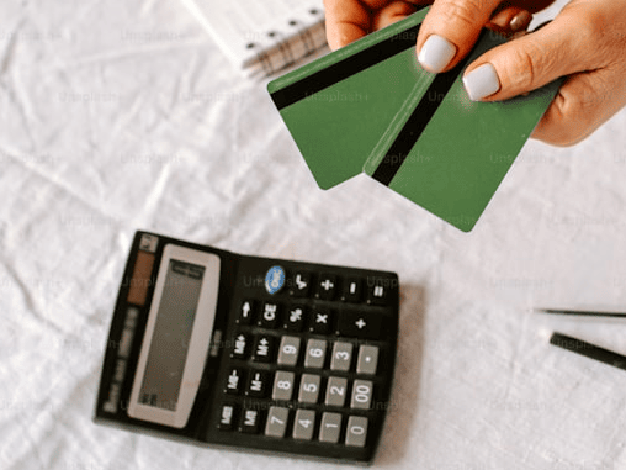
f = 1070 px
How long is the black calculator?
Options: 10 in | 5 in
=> 5 in
